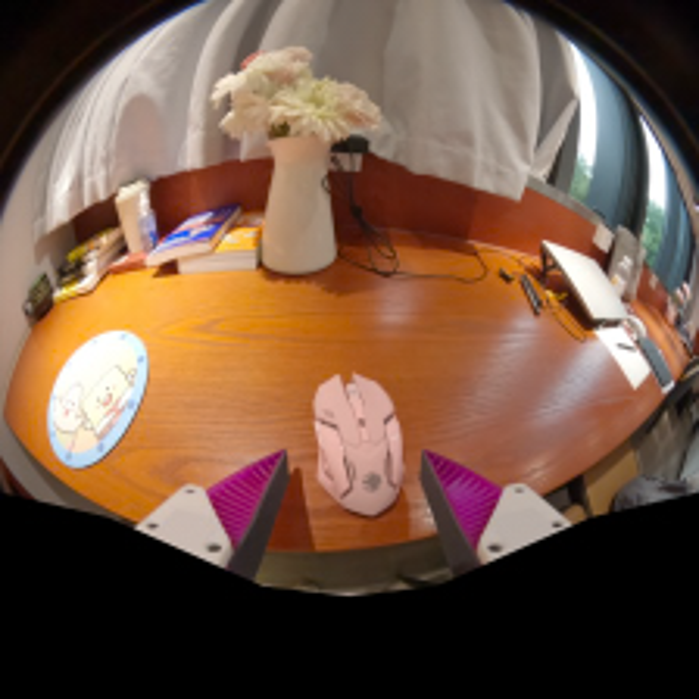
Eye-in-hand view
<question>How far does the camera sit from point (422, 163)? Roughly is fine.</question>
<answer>Looks like 15 inches.</answer>
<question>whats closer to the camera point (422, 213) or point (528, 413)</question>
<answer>It's point (528, 413).</answer>
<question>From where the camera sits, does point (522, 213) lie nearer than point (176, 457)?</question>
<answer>no</answer>
